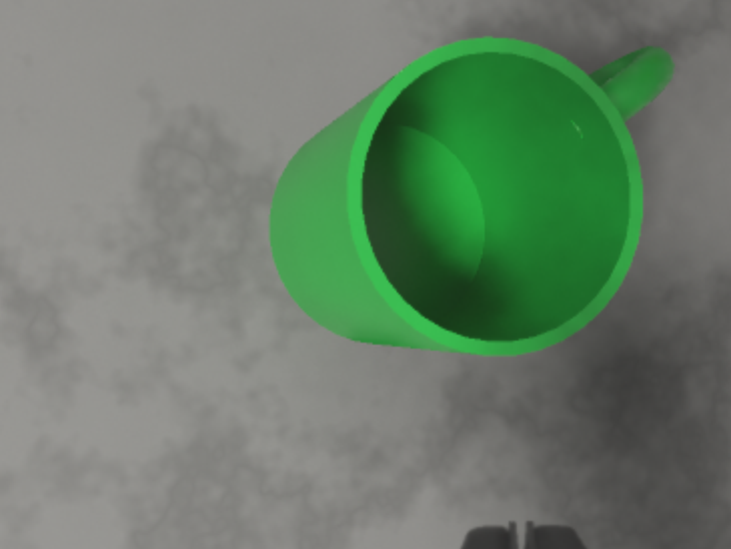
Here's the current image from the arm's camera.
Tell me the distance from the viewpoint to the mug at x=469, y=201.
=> 12.5 inches
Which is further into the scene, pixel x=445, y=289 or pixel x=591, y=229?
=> pixel x=445, y=289
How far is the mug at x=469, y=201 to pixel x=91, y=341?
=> 4.5 inches
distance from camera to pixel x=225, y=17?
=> 12.1 inches
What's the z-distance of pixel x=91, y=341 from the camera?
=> 11.6 inches
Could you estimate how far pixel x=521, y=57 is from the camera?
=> 9.1 inches
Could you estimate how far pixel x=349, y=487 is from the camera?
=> 12.2 inches
